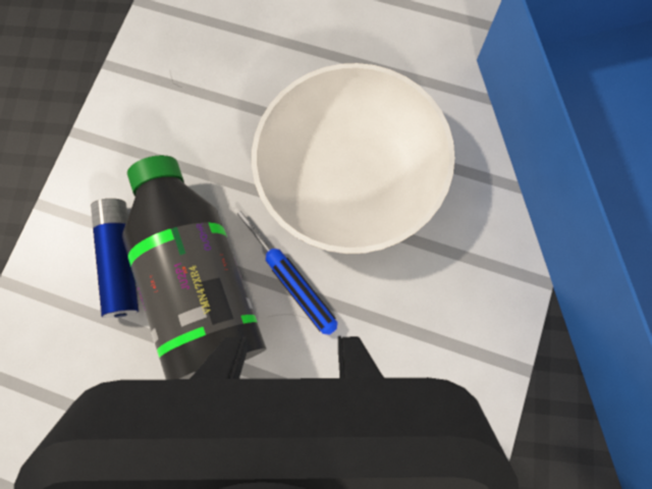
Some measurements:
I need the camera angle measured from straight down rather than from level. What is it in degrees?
13
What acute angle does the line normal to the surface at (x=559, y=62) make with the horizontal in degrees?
90
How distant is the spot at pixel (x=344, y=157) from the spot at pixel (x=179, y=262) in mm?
125
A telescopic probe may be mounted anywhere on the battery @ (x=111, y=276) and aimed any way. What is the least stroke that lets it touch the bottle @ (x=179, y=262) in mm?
8
